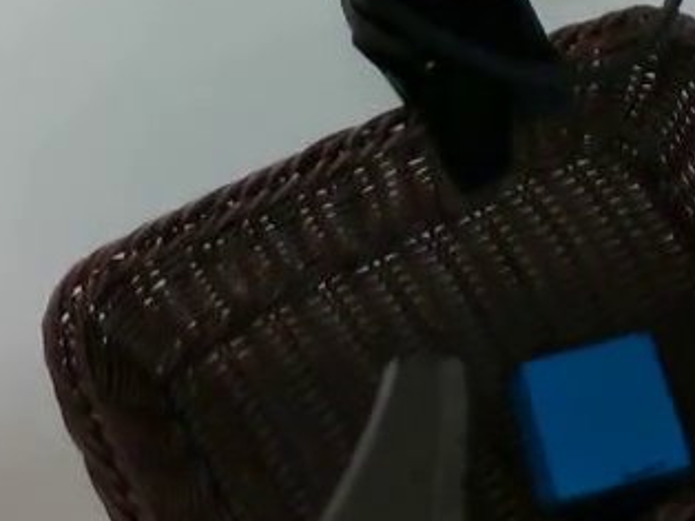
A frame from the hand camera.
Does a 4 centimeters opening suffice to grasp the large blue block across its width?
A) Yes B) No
B)
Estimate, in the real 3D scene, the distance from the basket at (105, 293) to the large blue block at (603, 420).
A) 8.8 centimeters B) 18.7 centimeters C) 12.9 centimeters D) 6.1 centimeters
B)
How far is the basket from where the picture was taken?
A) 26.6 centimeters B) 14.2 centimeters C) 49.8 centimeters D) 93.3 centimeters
C)
